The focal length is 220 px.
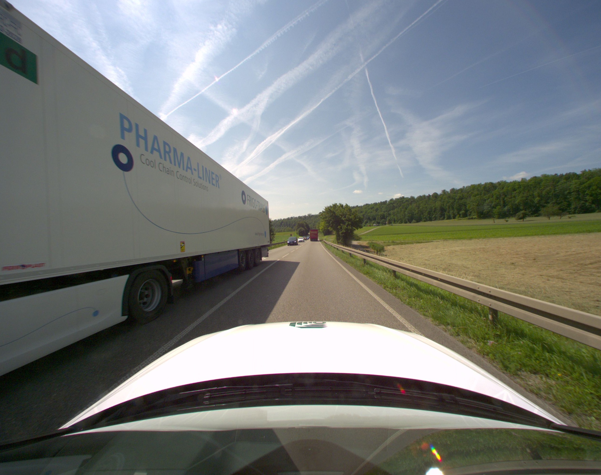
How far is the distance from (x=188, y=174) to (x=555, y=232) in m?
113

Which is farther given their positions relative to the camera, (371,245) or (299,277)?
(371,245)

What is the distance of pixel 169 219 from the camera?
486cm

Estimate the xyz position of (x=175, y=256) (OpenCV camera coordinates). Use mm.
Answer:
(-2943, 449, 5128)

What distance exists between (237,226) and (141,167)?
5098mm

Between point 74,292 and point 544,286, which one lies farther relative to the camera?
point 544,286

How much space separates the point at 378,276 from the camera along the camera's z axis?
7.89 metres

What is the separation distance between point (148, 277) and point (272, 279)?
4.42 m

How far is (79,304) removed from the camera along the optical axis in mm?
2977

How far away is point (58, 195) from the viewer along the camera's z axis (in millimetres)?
2850

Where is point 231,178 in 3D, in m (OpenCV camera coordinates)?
(-2.85, -2.25, 8.81)

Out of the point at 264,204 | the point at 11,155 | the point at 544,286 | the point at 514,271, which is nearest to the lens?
the point at 11,155

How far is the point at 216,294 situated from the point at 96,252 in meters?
3.30

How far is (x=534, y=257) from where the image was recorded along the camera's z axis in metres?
28.7

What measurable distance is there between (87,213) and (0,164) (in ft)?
3.00

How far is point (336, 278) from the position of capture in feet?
26.6

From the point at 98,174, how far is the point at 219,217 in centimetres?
409

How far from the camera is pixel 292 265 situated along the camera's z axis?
12107mm

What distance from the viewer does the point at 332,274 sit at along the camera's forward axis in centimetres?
924

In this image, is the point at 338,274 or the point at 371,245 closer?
the point at 338,274

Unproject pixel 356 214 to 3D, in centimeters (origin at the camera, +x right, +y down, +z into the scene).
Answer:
(1070, -441, 4686)

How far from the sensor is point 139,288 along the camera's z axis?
401cm

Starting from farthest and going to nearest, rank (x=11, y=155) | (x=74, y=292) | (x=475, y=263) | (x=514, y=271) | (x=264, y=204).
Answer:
(x=475, y=263), (x=514, y=271), (x=264, y=204), (x=74, y=292), (x=11, y=155)
